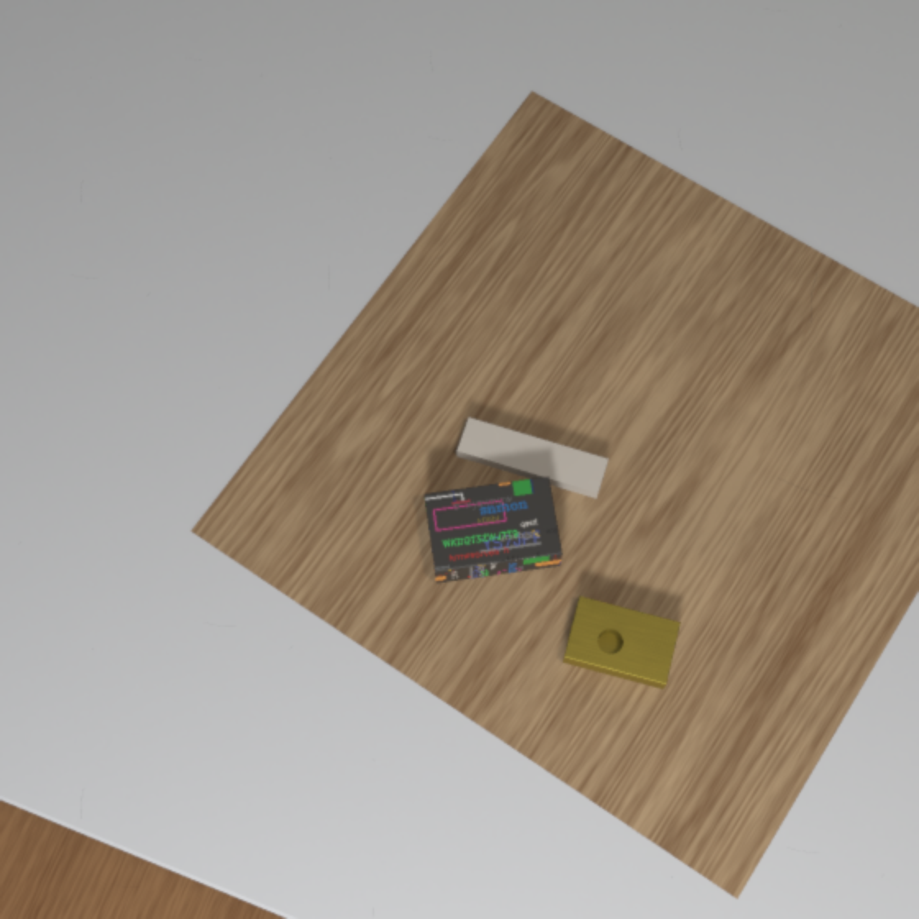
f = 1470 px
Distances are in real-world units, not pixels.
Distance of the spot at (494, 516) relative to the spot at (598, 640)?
0.100 metres
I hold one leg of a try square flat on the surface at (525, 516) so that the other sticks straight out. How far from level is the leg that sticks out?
90°
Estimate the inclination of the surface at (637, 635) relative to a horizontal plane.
0°
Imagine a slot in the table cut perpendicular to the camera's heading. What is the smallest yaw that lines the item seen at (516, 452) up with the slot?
18°
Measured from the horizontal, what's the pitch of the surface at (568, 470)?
0°
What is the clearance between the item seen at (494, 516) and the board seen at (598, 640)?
0.026 metres
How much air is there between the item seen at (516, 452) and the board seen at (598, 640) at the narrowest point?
0.070 metres
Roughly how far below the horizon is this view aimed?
69°
